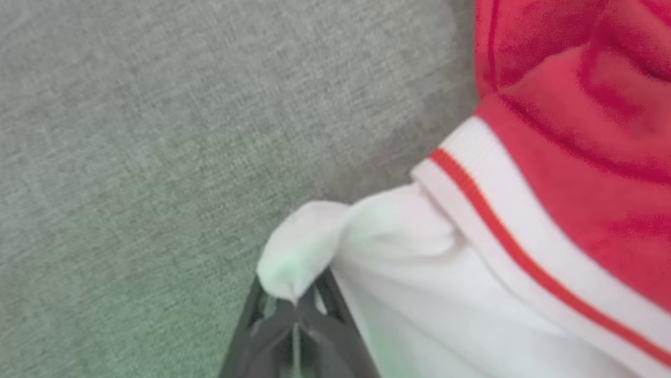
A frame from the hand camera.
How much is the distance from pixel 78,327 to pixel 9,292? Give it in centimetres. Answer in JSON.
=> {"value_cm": 2.5}
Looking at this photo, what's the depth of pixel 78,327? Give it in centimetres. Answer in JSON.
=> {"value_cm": 11.9}
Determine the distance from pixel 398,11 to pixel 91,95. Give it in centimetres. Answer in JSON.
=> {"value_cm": 9.8}
